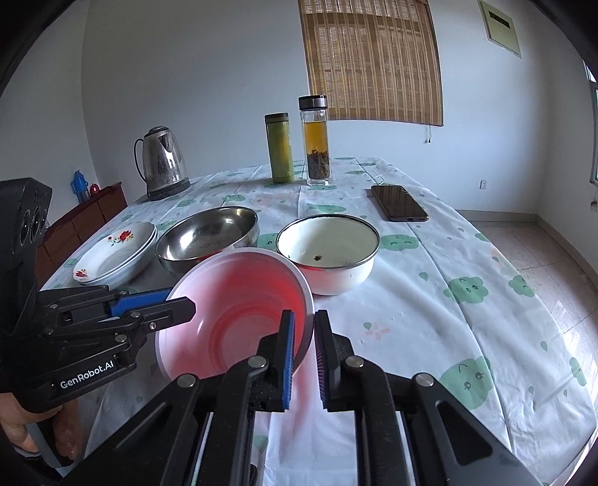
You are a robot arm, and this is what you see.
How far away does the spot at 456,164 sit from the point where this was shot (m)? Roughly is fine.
1.7
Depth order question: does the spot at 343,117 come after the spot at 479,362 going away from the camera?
yep
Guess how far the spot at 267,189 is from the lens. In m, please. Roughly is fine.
0.5
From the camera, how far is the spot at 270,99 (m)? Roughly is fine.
1.5
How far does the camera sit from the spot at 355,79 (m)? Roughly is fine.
1.4
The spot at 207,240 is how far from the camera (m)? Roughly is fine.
0.3
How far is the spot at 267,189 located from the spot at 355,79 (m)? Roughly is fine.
1.6
